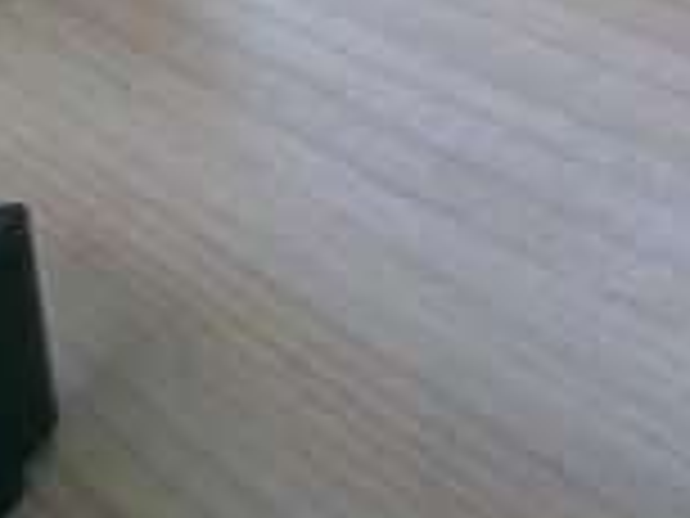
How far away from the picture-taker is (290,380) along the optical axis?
0.333ft

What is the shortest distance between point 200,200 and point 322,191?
0.52 inches

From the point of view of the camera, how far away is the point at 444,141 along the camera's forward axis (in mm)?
110

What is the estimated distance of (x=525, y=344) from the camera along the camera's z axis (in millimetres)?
101

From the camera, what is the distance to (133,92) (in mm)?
115

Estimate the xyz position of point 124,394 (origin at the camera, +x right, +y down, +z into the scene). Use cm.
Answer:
(-2.2, 1.3, 10.2)

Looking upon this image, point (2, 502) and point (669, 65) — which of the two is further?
point (669, 65)

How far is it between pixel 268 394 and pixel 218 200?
2.2 centimetres

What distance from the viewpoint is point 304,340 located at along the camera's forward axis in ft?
0.34

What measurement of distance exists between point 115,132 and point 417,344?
0.04m

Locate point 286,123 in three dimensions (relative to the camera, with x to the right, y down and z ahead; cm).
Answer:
(-0.6, -1.6, 11.2)

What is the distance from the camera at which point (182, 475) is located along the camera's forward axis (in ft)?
0.33

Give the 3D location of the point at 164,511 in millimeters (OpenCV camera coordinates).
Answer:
(-17, 24, 98)

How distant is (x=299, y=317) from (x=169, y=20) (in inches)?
1.62

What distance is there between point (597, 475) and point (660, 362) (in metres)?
0.01

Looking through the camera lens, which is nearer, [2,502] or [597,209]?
[2,502]

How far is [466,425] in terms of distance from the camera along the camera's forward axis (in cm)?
9.8

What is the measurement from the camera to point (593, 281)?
0.10 metres

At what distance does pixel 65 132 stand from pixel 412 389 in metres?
0.05

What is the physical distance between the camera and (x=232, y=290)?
10.5cm

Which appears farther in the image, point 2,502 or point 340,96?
point 340,96
